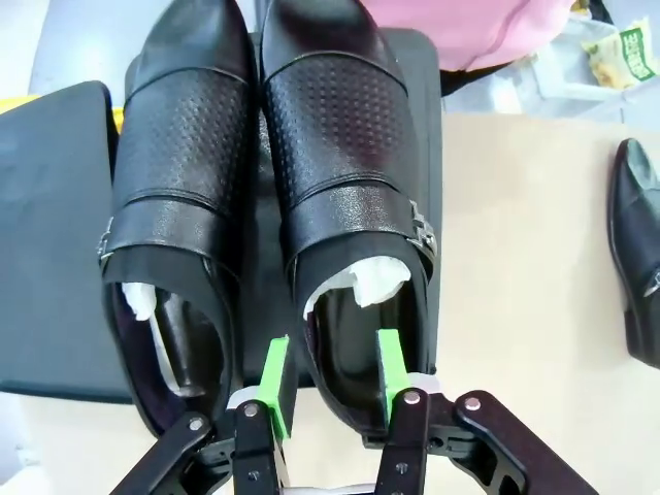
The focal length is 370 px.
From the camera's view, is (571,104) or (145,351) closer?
(145,351)

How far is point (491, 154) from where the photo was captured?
13.41 inches

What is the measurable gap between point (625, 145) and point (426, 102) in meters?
0.293

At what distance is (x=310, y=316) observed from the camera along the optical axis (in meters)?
0.168

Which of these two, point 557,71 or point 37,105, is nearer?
point 37,105

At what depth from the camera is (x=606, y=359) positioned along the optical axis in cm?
34.9

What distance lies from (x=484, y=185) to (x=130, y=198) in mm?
307

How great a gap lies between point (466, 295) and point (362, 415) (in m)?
0.204

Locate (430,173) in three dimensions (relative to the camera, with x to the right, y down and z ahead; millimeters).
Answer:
(65, -53, 238)

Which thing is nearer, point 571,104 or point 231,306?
point 231,306

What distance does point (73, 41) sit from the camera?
116.6 centimetres

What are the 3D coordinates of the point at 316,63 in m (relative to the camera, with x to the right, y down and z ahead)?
(-0.008, -0.096, 0.173)

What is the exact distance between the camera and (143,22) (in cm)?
117.4

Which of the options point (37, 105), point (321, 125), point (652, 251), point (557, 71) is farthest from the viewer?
point (557, 71)

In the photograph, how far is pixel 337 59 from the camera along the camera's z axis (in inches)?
6.82

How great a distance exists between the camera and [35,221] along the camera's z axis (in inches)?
8.78

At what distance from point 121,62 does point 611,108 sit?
7.051 ft

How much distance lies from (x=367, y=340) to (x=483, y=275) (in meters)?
0.205

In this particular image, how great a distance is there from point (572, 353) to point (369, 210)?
342 millimetres

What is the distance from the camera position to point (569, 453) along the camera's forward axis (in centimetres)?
34.7

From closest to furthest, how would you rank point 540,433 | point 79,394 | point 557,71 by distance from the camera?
point 79,394 → point 540,433 → point 557,71

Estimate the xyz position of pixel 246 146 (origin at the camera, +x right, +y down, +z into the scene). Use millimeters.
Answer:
(-45, -56, 190)

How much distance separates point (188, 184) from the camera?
0.526ft
